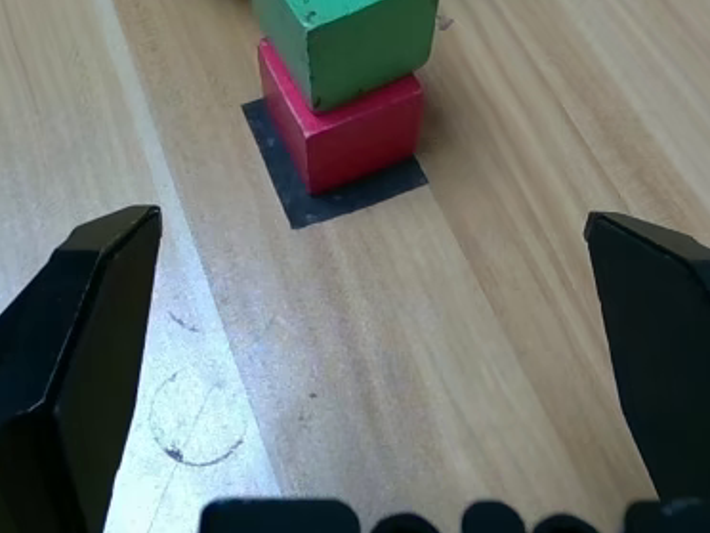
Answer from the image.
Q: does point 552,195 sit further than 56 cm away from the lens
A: No
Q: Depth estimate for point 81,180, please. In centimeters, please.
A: 25.7 cm.
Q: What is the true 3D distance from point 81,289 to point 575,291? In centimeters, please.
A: Looks like 18.2 cm.
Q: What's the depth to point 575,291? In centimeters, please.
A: Its depth is about 24.4 cm.
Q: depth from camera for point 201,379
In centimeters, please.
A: That's 23.3 cm.
